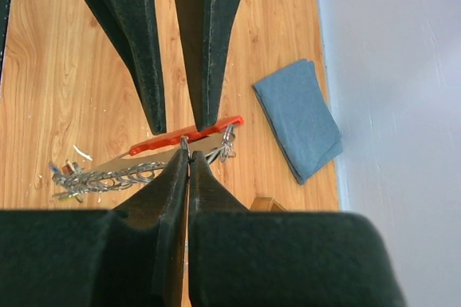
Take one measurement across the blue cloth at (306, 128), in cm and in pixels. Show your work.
True size ≈ 23.4 cm
Edges: (280, 70), (323, 164)
Size in the image = √((323 − 280)² + (164 − 70)²) = 103 px
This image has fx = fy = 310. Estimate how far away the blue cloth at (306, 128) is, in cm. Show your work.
Distance from the camera = focal length × true size ÷ size in the image = 310 × 23.4 ÷ 103 = 70.4 cm
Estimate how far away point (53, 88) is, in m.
0.441
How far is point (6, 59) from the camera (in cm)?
41.6
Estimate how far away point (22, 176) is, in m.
0.399
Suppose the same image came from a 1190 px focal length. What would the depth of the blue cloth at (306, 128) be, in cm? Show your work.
Distance from the camera = focal length × true size ÷ size in the image = 1190 × 23.4 ÷ 103 = 270.3 cm
